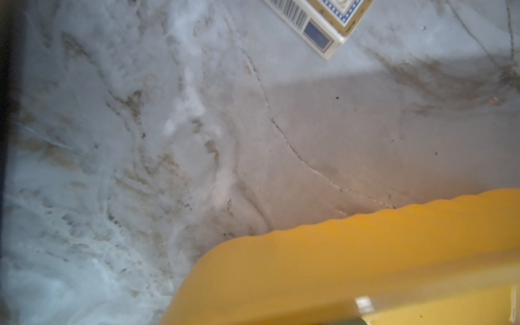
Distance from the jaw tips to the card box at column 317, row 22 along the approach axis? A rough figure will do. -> 0.03 meters
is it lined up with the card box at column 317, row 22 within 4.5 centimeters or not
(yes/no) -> No
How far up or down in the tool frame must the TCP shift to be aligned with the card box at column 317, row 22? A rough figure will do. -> Up by 0.10 meters
